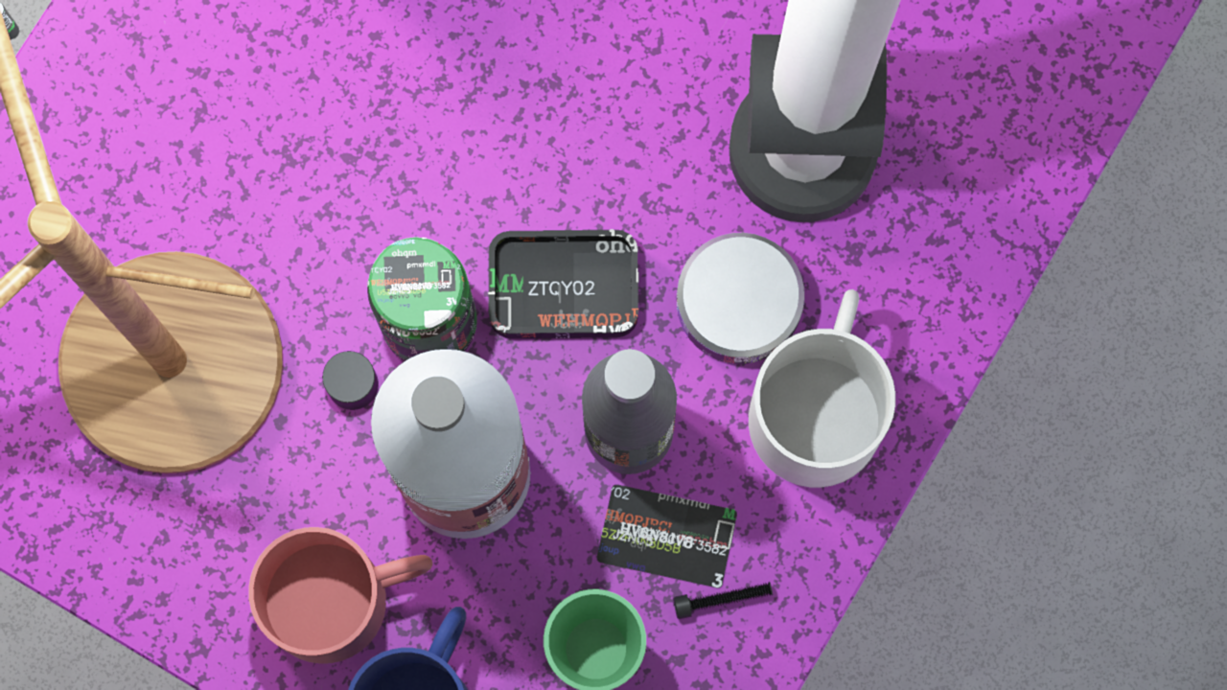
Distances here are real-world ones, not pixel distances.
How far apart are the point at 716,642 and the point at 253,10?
1.769 feet

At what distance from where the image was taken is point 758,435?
78.18 inches

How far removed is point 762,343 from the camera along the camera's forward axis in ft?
6.637

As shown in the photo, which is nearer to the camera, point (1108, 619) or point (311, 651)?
point (311, 651)

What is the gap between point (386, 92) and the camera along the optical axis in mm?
2089

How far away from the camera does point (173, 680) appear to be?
2.700 meters

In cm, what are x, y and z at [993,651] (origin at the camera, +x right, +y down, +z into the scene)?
(33.8, 27.2, 270.3)

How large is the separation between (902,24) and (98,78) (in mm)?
555

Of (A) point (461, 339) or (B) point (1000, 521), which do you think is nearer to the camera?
(A) point (461, 339)

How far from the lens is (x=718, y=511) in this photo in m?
2.038

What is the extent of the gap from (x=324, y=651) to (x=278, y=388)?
19.9 centimetres

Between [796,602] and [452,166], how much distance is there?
378 mm

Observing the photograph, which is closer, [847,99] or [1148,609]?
[847,99]

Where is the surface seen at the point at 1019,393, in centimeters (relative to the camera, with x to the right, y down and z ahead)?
(36.6, 4.4, 274.3)

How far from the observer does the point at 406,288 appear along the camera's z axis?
1926mm

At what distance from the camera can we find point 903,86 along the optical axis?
2.089 m

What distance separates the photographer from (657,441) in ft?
6.333
